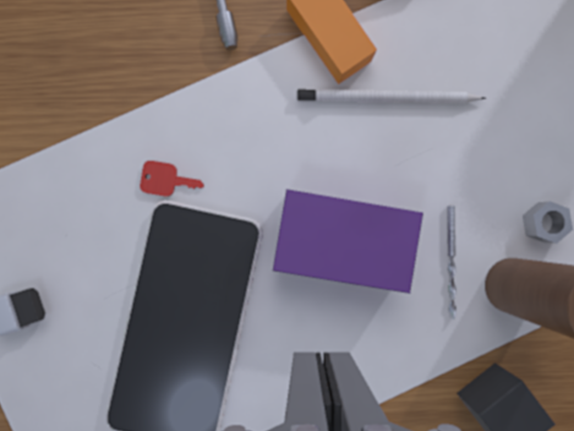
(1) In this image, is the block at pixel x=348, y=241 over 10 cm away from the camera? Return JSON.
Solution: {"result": true}
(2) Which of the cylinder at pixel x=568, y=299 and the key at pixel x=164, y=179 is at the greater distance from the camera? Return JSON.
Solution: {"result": "key"}
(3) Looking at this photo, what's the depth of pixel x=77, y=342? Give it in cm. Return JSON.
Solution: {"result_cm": 27.9}
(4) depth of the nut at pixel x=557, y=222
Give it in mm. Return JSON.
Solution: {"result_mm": 274}
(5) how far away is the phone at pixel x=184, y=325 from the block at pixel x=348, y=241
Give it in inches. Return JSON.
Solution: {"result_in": 4.9}
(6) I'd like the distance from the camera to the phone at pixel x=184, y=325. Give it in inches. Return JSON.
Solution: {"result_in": 10.7}
